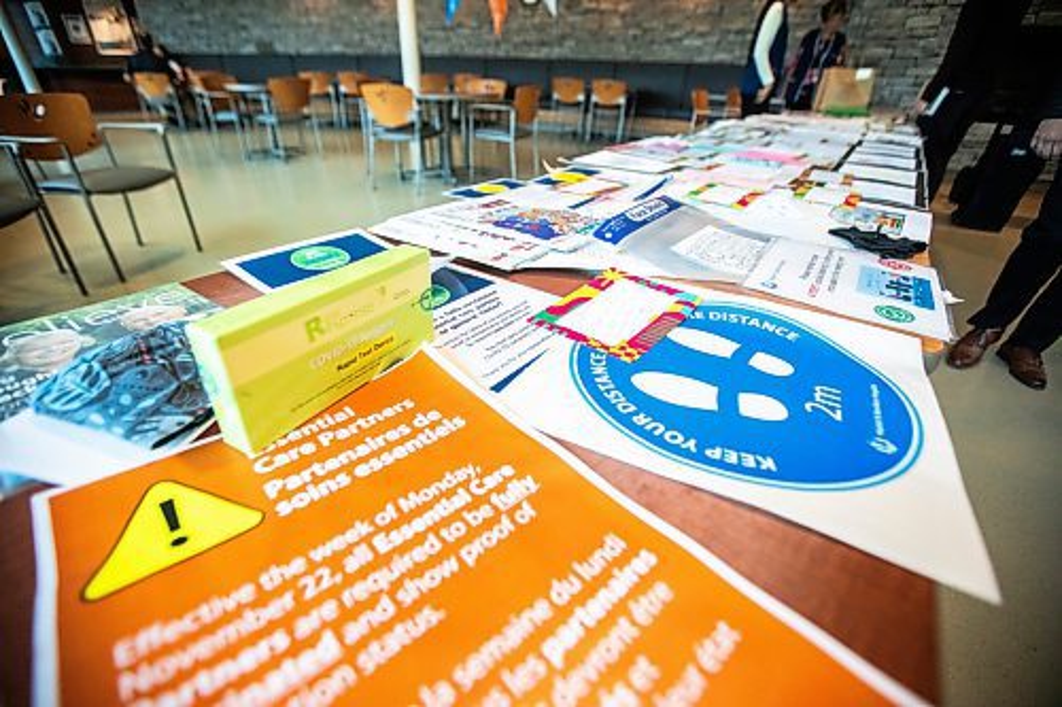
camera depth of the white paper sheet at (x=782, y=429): 295 millimeters
